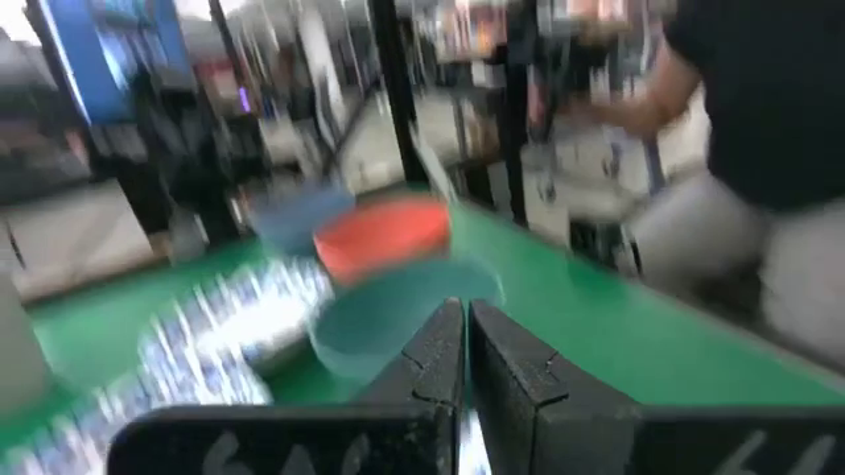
left or right of the gripper, the green bowl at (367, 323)?

Confirmed: left.

In the wrist image, what vertical offset does the green bowl have from the end effector's pointing axis? Roughly is fine.

Jog 141 mm down.

